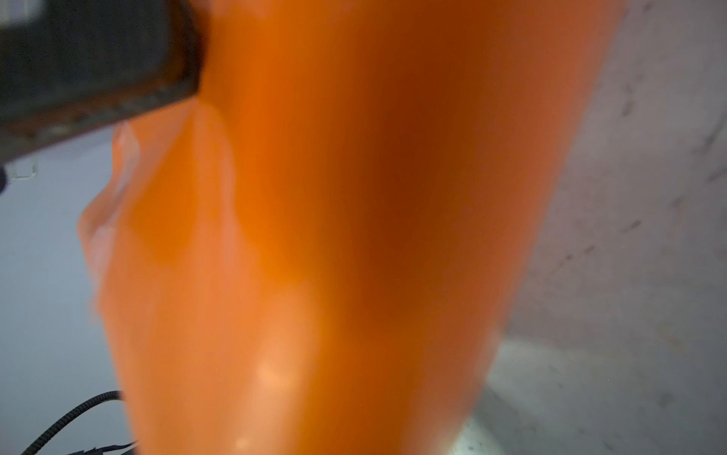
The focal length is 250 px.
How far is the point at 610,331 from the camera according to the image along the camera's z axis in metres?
0.066

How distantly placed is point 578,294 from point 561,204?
23mm

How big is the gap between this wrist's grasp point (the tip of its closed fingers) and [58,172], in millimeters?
593

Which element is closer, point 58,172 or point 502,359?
point 502,359

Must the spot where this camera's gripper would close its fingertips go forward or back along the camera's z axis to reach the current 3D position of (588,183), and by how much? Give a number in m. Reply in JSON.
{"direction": "back", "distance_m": 0.027}

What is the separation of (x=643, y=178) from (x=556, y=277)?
0.030 metres

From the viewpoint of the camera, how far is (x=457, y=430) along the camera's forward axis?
94 mm

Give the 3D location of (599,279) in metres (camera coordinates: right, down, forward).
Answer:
(0.063, 0.015, 0.066)

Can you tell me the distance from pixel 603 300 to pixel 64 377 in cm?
73.0

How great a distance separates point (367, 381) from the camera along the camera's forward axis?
3.03 inches

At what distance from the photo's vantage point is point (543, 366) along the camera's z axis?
7.6cm

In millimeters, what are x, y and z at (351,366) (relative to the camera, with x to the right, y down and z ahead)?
(-3, 46, 85)

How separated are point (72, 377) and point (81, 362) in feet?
0.088

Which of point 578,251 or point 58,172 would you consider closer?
point 578,251

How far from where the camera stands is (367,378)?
0.255ft

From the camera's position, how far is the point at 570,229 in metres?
0.070

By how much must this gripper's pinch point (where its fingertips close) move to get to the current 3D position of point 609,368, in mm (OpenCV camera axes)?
(66, -14, -28)

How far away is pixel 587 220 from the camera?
0.221ft

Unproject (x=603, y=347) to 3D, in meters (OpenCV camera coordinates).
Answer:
(0.064, 0.031, 0.067)

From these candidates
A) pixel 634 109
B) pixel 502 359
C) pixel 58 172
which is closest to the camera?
pixel 634 109

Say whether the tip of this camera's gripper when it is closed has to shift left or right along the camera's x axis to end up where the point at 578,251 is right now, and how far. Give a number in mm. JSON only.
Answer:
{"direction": "right", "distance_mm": 60}

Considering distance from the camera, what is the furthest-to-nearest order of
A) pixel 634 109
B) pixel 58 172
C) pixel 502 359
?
pixel 58 172 > pixel 502 359 > pixel 634 109

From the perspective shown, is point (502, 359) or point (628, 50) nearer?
point (628, 50)

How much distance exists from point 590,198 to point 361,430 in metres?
0.091

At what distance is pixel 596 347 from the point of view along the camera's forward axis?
0.222 ft

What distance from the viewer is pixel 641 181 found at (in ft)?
0.199
